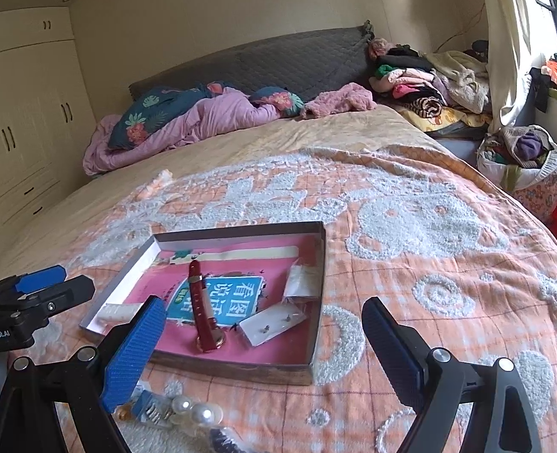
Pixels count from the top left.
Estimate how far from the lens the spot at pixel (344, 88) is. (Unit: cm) 138cm
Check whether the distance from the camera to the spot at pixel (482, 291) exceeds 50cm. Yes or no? No
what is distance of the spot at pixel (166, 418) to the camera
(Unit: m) 0.18m
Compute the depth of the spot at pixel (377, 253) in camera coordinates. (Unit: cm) 34cm
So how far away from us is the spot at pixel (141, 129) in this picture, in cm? 133cm
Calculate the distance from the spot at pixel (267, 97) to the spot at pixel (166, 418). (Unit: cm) 156cm
